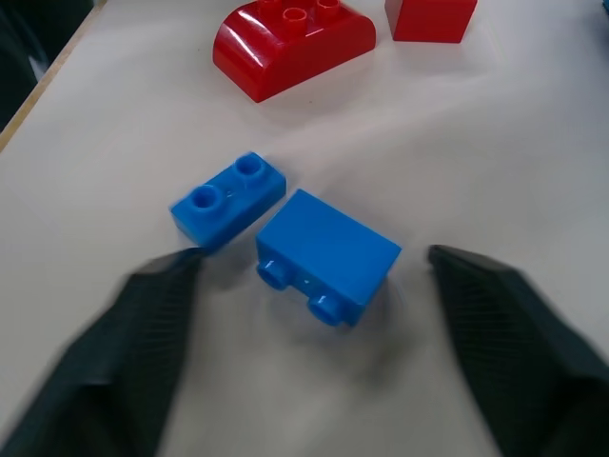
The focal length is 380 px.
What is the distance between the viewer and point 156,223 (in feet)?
0.370

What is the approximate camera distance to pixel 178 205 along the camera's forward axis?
0.104m

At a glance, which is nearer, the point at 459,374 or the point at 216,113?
the point at 459,374

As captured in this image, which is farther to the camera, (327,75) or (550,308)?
(327,75)

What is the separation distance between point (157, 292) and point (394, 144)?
9.7cm

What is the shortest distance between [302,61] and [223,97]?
0.033 metres

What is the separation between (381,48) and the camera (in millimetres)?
165

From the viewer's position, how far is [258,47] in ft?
0.448

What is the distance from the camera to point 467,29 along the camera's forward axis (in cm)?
17.5

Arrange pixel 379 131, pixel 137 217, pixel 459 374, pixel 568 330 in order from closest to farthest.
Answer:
pixel 568 330 → pixel 459 374 → pixel 137 217 → pixel 379 131

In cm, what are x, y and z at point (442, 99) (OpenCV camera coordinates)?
(5.6, -5.1, 14.8)

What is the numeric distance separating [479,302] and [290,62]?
0.108 meters

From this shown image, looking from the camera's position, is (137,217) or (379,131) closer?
(137,217)

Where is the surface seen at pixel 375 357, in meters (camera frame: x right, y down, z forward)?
(0.019, 0.032, 0.093)

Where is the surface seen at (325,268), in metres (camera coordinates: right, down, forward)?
(0.006, 0.010, 0.090)

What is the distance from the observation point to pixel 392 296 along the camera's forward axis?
0.102 m

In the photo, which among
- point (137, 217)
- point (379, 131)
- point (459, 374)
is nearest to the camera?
point (459, 374)

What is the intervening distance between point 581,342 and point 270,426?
0.063 m

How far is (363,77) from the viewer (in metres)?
0.154

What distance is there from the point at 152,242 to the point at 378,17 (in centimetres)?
14.7

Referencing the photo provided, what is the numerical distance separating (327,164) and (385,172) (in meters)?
0.020

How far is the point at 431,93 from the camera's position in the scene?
0.150 metres

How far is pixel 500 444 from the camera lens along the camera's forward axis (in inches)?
2.72
